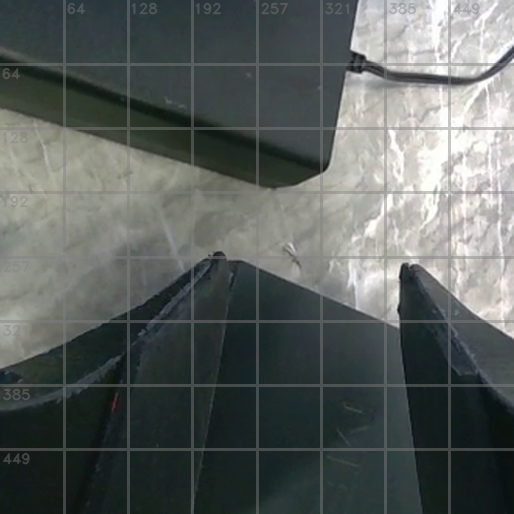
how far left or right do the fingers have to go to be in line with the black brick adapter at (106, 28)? left 4.6 centimeters
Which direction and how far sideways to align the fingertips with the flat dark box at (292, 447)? left 0.5 centimeters
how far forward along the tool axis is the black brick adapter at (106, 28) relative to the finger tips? about 3.5 centimeters
